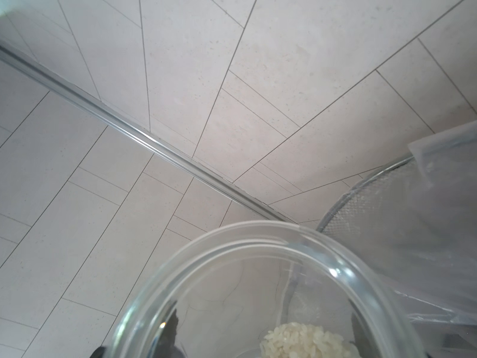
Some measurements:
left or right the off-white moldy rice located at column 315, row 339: Right.
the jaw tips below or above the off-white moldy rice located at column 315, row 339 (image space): Above.
